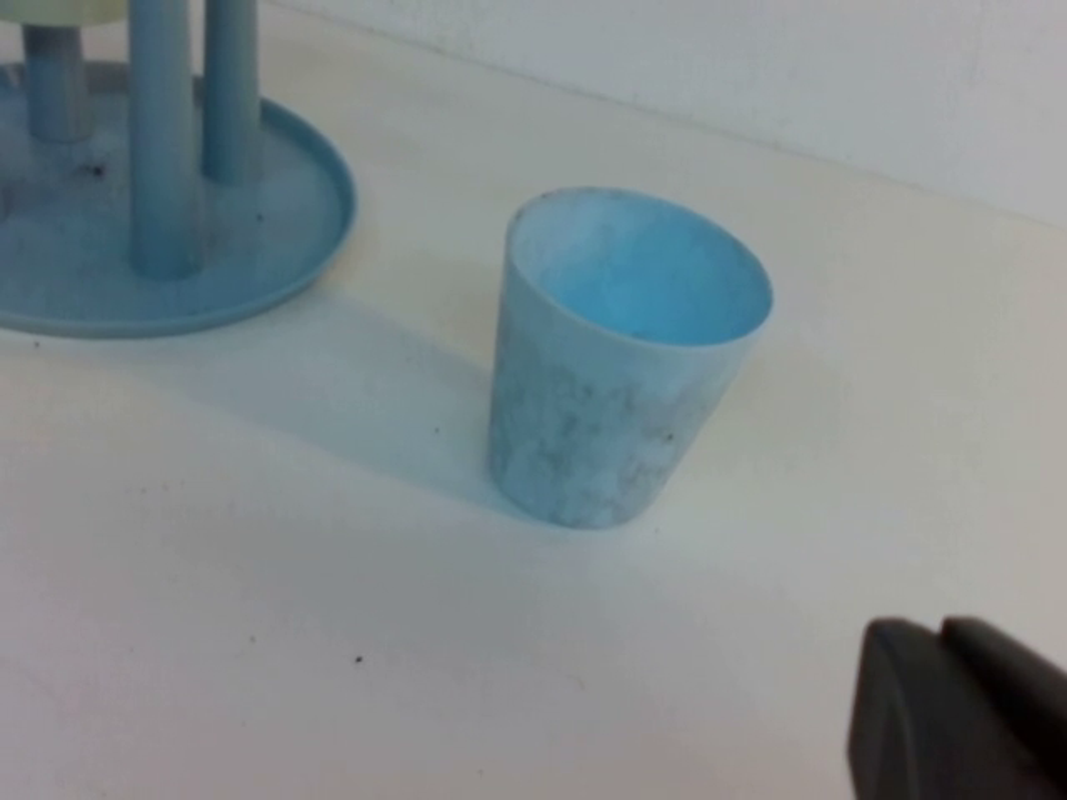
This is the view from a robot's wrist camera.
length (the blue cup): 10.7cm
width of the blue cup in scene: 7.1cm
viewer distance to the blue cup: 27.1cm
